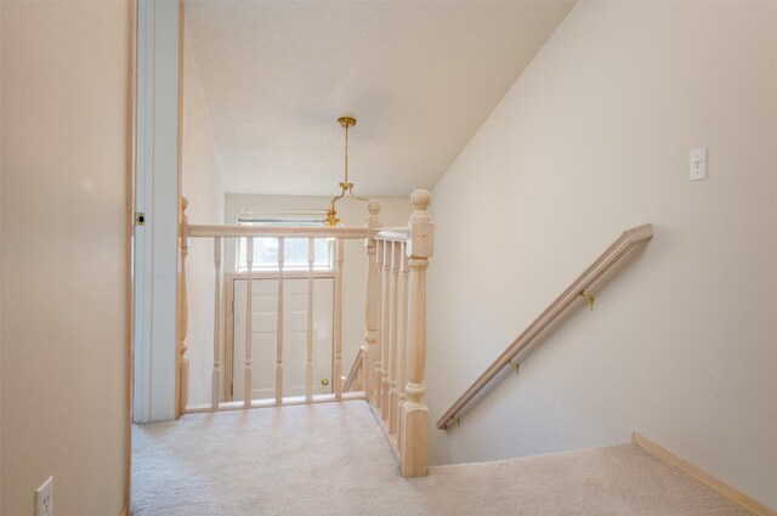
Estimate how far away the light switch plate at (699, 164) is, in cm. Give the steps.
Endpoints: (698, 148), (698, 180)
Physical size ≈ 11.9 cm
Size in the image = 180 - 148 = 32 px
Focal length ≈ 450 px
Depth = focal length × physical size / size in the image = 450 × 11.9 / 32 = 167.3 cm
